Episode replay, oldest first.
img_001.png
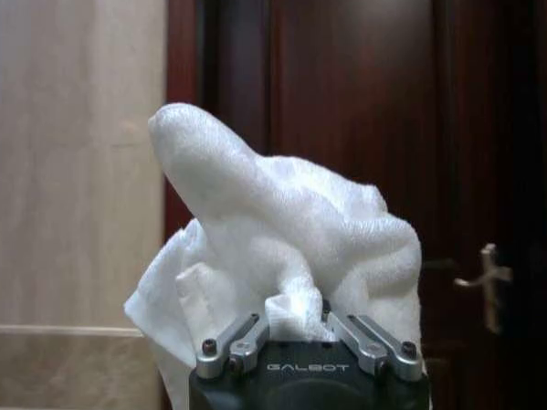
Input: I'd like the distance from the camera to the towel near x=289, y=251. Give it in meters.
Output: Roughly 0.199 metres from the viewpoint.
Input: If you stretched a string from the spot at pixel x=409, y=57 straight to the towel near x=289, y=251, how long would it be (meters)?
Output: Estimated: 0.643 metres.
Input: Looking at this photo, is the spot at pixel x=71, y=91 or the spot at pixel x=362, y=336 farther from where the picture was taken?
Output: The spot at pixel x=71, y=91 is the more distant one.
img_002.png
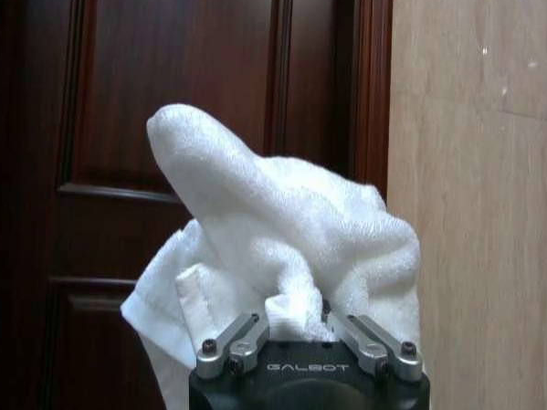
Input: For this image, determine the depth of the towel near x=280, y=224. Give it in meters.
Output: I'd say 0.196 metres.
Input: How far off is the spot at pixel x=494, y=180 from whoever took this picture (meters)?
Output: 0.634 metres or so.
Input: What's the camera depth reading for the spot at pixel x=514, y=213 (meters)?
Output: Approximately 0.637 metres.
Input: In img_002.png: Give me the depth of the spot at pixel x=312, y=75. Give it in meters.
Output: That's 0.684 metres.
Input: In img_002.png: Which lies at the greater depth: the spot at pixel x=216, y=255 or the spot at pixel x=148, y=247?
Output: The farther one is the spot at pixel x=148, y=247.
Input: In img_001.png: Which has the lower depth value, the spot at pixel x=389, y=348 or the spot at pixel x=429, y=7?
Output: Pretty sure it's the spot at pixel x=389, y=348.
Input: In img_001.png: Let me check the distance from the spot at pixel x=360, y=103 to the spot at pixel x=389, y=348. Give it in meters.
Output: approx 0.621 metres
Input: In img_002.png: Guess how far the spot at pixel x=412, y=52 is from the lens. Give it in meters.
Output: 0.622 metres from the camera.
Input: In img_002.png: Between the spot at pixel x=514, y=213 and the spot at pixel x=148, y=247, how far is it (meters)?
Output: That's roughly 0.789 metres.
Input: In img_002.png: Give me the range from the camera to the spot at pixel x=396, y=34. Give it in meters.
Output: Estimated at 0.619 metres.
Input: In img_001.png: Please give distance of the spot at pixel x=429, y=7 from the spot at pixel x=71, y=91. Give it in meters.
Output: approx 0.824 metres
